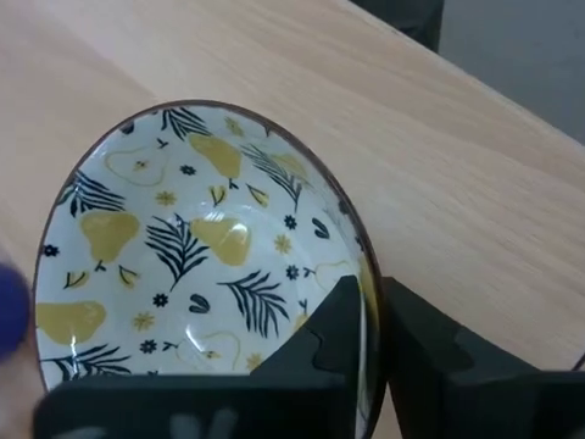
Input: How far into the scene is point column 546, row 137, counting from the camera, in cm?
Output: about 14.3 cm
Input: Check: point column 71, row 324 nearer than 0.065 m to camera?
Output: no
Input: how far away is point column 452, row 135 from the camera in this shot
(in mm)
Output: about 153 mm
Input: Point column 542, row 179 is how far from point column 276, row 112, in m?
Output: about 0.110 m
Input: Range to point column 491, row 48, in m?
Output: about 1.096 m
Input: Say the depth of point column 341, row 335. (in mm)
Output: about 70 mm
